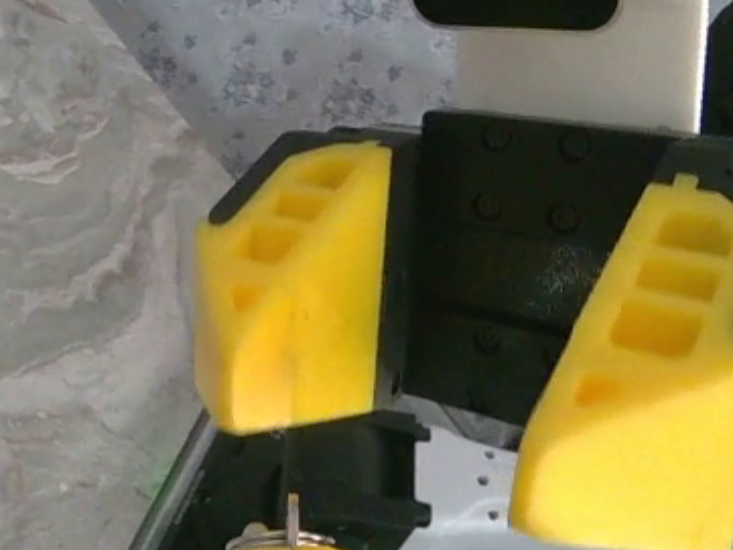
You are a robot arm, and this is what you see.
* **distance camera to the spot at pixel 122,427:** 18.4 in
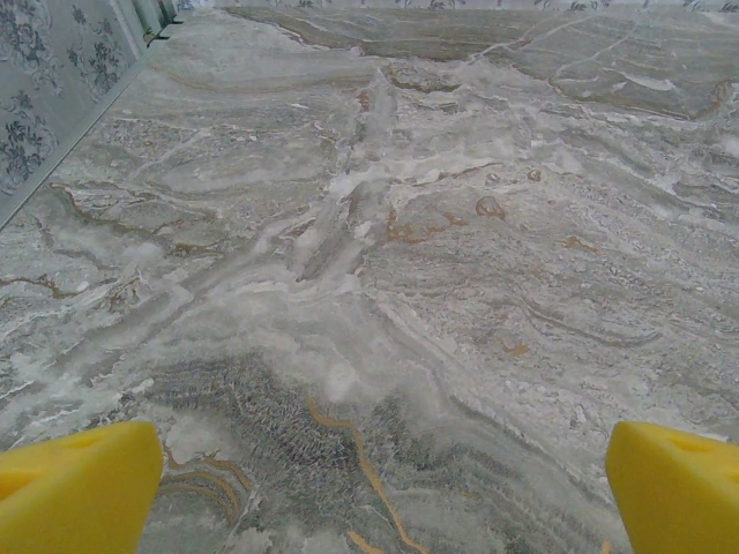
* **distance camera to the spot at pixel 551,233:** 7.9 in
